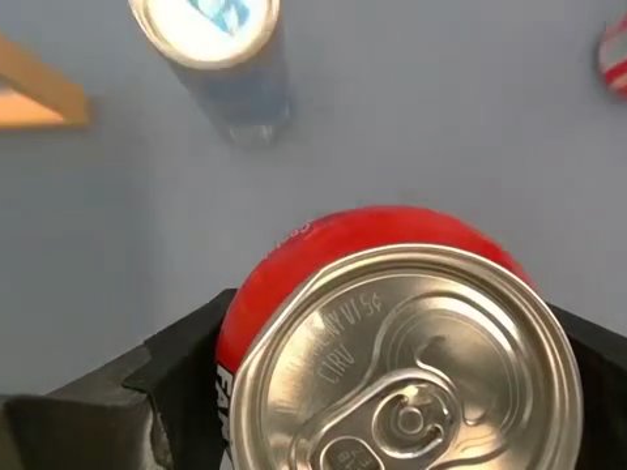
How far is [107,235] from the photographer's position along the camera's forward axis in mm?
287

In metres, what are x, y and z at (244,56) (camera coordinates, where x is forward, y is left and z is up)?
(0.161, 0.026, 0.067)

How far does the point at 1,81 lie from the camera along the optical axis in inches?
8.43

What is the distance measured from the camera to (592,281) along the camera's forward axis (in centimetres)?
29.3

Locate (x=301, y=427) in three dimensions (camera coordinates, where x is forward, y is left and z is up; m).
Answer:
(0.070, 0.002, -0.032)

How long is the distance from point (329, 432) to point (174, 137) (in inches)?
10.35

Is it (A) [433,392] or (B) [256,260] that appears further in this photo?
(B) [256,260]

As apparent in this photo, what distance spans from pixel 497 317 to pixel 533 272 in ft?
0.84

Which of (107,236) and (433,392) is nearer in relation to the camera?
(433,392)

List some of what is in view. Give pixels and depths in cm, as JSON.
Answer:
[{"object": "red soda can", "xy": [406, 366], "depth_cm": 7.0}]

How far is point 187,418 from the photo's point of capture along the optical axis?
7.1cm

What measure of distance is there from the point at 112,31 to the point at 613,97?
1.191 ft

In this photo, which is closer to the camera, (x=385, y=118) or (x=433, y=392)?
(x=433, y=392)

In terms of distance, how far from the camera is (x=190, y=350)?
7.4 cm

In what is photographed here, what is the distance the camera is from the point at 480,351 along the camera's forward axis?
7.0 cm

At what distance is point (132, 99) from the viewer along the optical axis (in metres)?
0.29

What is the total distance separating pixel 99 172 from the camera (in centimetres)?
29.0

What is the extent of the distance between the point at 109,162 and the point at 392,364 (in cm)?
27.5
